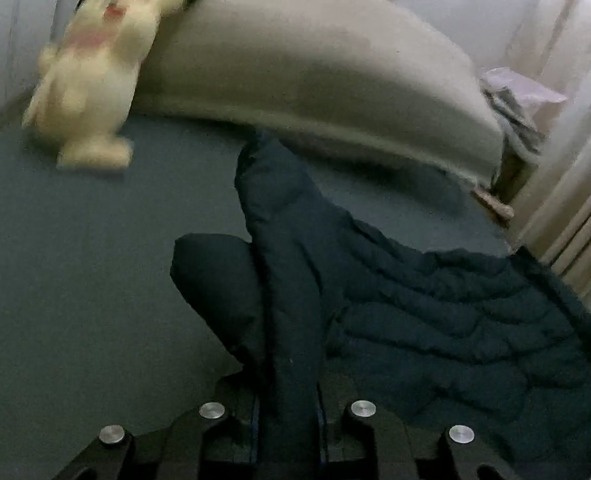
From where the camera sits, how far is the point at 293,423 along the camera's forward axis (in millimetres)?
79

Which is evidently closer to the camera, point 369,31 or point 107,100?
point 107,100

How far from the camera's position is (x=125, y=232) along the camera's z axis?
0.343 meters

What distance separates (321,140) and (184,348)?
580 millimetres

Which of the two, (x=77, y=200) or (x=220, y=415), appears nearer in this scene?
(x=220, y=415)

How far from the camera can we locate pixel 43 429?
0.514ft

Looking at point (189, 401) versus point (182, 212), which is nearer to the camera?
point (189, 401)

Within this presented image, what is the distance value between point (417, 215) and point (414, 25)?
562 millimetres

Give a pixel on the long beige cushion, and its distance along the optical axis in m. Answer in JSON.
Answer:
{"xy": [309, 60], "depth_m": 0.592}

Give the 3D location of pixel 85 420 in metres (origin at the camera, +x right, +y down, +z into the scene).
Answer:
(-0.163, 0.138, 0.182)

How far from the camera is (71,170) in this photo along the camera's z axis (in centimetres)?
38.2

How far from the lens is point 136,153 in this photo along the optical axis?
47.5 cm

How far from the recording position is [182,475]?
50 millimetres

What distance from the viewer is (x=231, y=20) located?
1.784 ft

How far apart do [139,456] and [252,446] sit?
2.9 cm

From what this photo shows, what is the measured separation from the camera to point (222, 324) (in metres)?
0.101

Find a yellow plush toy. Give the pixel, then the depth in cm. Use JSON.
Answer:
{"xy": [87, 76], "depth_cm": 35.9}

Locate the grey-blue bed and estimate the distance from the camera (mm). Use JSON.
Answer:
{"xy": [19, 271], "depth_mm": 240}

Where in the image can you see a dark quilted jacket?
(441,319)

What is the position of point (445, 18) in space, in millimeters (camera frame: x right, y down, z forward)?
(863, -1282, 1378)

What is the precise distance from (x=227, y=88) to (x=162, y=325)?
0.510 m
